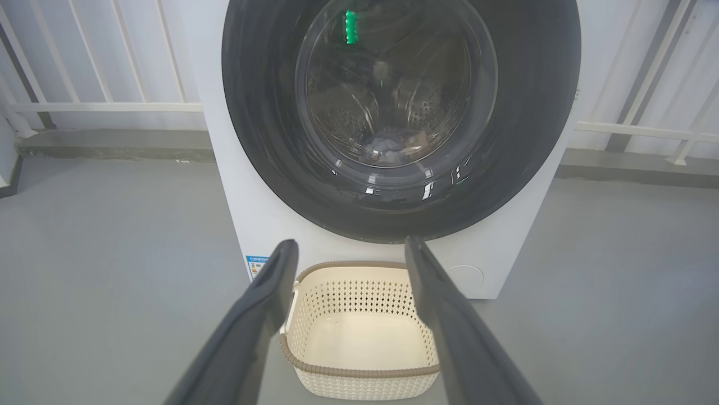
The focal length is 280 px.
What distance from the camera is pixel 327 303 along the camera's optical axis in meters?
0.59

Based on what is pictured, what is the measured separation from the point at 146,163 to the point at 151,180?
0.542 ft

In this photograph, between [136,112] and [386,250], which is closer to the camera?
[386,250]

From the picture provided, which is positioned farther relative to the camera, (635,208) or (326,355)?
(635,208)

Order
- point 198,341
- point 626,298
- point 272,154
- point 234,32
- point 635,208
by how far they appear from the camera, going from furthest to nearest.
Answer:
point 635,208, point 626,298, point 198,341, point 272,154, point 234,32

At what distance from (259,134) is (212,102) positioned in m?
0.09

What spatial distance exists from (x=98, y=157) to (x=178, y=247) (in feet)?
2.60

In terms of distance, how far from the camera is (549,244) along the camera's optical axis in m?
0.84

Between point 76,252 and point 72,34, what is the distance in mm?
838

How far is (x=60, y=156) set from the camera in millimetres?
1134

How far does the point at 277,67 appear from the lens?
383 millimetres

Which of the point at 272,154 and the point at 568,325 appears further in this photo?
the point at 568,325

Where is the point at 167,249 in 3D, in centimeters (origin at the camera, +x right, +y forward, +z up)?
(-53.3, 75.0, -14.9)

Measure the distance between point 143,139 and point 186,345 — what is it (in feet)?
3.30

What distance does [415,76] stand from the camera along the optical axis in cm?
42.1

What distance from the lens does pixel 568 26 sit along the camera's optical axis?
312 mm

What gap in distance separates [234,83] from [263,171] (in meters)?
0.13

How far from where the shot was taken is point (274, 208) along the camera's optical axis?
50.8cm

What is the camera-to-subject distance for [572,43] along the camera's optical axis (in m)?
0.32

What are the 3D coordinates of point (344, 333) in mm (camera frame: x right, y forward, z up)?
(-31, 573, -289)

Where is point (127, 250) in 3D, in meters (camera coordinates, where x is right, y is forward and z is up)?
(-0.642, 0.738, -0.150)

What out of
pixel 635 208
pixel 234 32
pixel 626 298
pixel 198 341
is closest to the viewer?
pixel 234 32

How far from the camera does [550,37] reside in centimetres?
32.1
